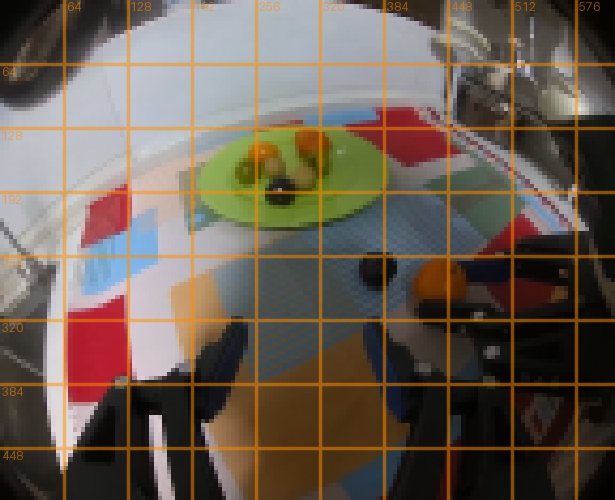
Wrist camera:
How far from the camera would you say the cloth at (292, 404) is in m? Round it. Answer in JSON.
{"value_m": 0.12}
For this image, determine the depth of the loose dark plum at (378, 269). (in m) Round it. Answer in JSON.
{"value_m": 0.16}
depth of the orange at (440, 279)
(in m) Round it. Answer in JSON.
{"value_m": 0.13}
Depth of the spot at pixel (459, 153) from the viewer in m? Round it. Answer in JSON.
{"value_m": 0.32}
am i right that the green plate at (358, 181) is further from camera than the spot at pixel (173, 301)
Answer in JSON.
{"value": true}
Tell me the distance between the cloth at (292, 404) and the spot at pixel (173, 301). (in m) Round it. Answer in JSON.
{"value_m": 0.12}
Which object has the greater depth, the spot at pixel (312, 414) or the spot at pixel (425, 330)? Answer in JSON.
{"value": "spot at pixel (425, 330)"}
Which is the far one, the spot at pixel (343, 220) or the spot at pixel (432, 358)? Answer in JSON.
{"value": "spot at pixel (343, 220)"}
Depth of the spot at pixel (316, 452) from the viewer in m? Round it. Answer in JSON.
{"value_m": 0.10}
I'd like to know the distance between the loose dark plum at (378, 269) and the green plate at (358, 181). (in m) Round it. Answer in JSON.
{"value_m": 0.12}
